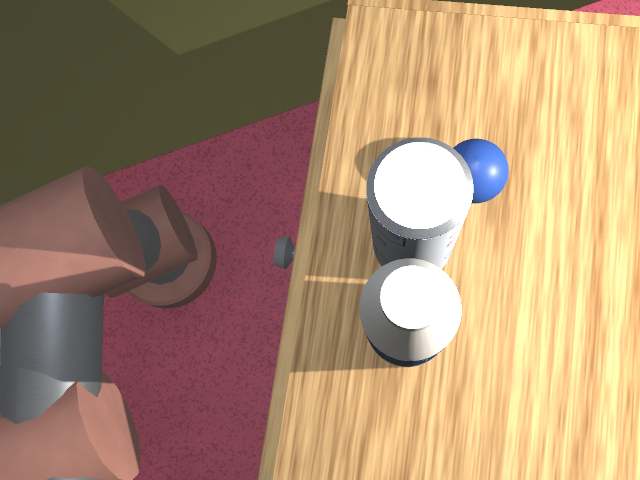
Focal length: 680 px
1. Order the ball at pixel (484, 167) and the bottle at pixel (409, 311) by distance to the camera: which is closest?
Comparing how far the ball at pixel (484, 167) and the bottle at pixel (409, 311) are from the camera, the nearer is the bottle.
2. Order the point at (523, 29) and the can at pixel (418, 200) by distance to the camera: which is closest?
Comparing how far the point at (523, 29) and the can at pixel (418, 200) are from the camera, the nearer is the can at pixel (418, 200).
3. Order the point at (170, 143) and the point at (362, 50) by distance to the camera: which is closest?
Comparing how far the point at (170, 143) and the point at (362, 50) are from the camera, the nearer is the point at (362, 50).
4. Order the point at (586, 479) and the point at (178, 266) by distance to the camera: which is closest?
Comparing how far the point at (586, 479) and the point at (178, 266) are from the camera, the nearer is the point at (586, 479).
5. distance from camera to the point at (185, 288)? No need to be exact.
Measured from the camera, the point at (185, 288) is 79 cm away.
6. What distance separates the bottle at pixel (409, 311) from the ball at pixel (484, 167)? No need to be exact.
The straight-line distance between the bottle at pixel (409, 311) and the ball at pixel (484, 167) is 15 cm.
